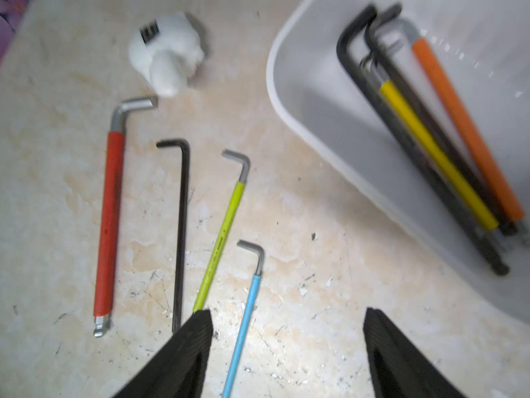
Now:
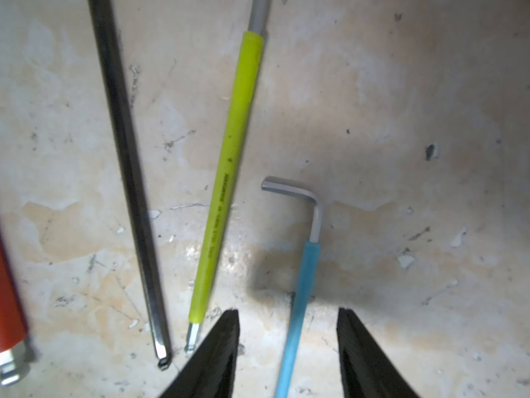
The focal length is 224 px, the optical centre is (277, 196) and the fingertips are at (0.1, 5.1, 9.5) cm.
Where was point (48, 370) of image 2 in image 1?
[113, 336]
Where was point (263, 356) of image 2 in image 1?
[227, 341]
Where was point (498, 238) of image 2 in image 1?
[348, 284]
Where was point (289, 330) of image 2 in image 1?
[241, 325]
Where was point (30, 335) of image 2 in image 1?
[111, 312]
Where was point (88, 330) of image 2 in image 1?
[141, 313]
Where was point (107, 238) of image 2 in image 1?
[163, 262]
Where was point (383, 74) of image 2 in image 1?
[293, 200]
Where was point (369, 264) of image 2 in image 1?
[285, 290]
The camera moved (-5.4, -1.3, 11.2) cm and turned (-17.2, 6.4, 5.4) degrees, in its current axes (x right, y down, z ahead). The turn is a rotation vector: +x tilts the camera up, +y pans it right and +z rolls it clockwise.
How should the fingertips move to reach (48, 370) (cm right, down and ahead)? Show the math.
Same point in image 1: (113, 336)
Lens distortion: small
Corrected for the turn = (113, 336) rotated by (17.2, -6.4, -5.4) degrees = (109, 277)
Parallax in y = 277 - 370 = -93 px
Pixels from centre = 277 - 196 = 81 px
Depth = (focal length * move down - pixels from centre * move ahead) / parallax = (224 * (-1.3) - 81 * 11.2) / (-93) = (-291.2 - 907.2) / (-93) = -1198.4 / (-93) = 12.9 cm
Right of the camera: about -13.2 cm
Down from the camera: about 9.3 cm
From the fingertips = (right, down, depth) - fingertips = (-13.2, 9.3, 12.9) - (0.1, 5.1, 9.5) = (-13.3, 4.2, 3.4) cm
Between the fingers? no
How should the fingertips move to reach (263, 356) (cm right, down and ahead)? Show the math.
Same point in image 1: (227, 341)
Lens distortion: small
Corrected for the turn = (227, 341) rotated by (17.2, -6.4, -5.4) degrees = (218, 266)
Parallax in y = 266 - 356 = -90 px
Pixels from centre = 266 - 196 = 70 px
Depth = (focal length * move down - pixels from centre * move ahead) / parallax = (224 * (-1.3) - 70 * 11.2) / (-90) = (-291.2 - 784) / (-90) = -1075.2 / (-90) = 11.9 cm
Right of the camera: about -0.7 cm
Down from the camera: about 7.9 cm
From the fingertips = (right, down, depth) - fingertips = (-0.7, 7.9, 11.9) - (0.1, 5.1, 9.5) = (-0.8, 2.8, 2.4) cm
Between the fingers? no
